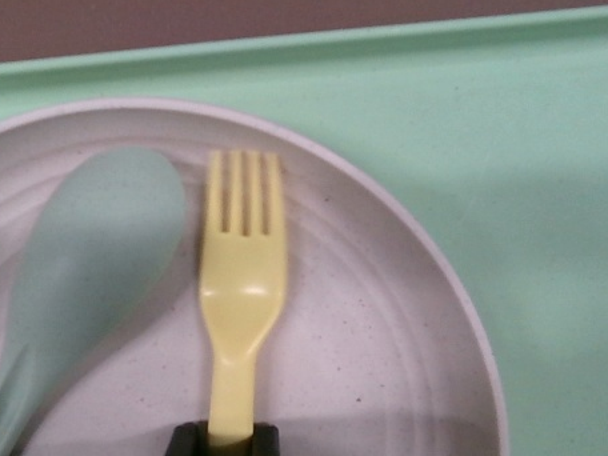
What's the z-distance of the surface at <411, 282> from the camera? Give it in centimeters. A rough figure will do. 15 centimeters
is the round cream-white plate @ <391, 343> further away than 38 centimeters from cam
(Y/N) N
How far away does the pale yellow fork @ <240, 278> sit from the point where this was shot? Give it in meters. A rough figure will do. 0.15 meters
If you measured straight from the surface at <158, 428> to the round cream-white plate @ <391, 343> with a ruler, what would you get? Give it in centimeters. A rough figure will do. 8 centimeters
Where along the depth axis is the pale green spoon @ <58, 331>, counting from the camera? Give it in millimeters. 133 millimeters
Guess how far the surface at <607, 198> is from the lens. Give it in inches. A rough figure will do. 7 inches
